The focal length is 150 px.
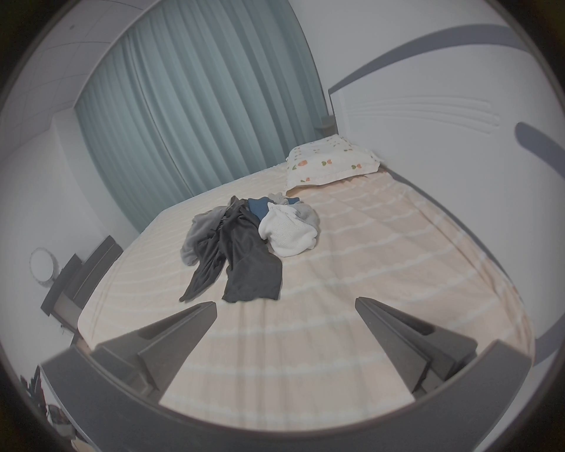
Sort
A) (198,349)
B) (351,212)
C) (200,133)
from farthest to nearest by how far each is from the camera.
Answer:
1. (200,133)
2. (351,212)
3. (198,349)

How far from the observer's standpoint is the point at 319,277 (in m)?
0.313

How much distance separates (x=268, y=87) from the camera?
3.528 ft

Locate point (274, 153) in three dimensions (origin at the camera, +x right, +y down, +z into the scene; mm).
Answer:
(-75, -725, 1443)

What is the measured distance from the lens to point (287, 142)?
4.627ft

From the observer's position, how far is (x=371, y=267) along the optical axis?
289 mm

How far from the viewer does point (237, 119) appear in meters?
1.237

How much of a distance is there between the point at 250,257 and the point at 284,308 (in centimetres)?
16.1

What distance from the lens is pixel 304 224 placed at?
1.308 ft

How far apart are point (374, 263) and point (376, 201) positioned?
249 millimetres

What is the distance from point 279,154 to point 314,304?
4.812 feet

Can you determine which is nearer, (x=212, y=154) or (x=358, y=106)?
(x=358, y=106)

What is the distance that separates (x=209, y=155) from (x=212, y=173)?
203 mm

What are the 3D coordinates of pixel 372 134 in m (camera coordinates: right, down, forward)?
(0.405, -0.409, 0.551)

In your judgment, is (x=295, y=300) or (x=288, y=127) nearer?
(x=295, y=300)

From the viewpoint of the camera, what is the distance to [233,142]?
137.0 cm

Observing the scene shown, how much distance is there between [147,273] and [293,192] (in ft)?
2.540

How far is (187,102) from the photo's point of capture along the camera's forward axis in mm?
1090

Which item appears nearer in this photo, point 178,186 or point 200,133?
point 200,133

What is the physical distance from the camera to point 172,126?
48.09 inches

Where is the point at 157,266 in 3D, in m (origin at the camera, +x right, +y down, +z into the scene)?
(-0.577, 0.188, 0.571)

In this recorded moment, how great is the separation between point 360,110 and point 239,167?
1266mm

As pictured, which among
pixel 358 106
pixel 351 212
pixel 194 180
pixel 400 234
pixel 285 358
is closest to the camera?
pixel 285 358
